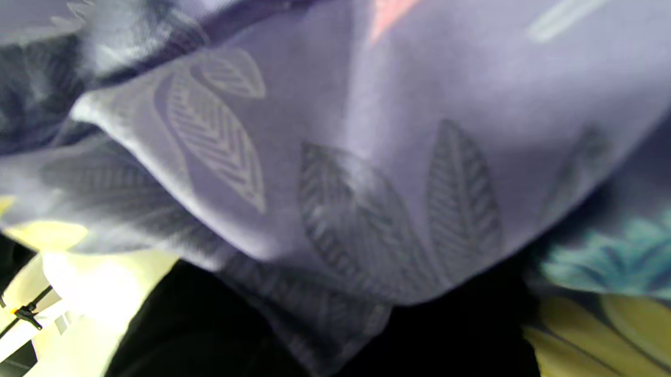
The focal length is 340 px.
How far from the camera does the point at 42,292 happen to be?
1.09 m

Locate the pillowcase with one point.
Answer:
(331, 146)

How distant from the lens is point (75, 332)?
0.65 meters

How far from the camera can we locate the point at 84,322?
0.66 m

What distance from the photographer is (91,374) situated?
0.61 meters
